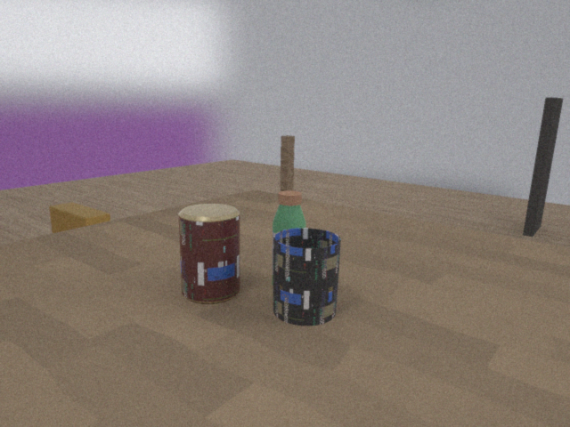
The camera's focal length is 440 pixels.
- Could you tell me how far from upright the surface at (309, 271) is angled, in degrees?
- 0 degrees
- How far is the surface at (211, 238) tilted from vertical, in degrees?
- 0 degrees
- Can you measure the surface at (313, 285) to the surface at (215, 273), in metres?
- 0.121 m
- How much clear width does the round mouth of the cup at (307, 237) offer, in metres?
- 0.074 m
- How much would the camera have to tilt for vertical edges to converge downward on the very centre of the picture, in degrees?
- 75 degrees
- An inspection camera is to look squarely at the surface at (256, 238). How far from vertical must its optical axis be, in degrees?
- 0 degrees
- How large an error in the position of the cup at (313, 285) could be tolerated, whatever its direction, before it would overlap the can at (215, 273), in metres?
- 0.050 m
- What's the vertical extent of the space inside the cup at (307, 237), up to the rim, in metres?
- 0.087 m
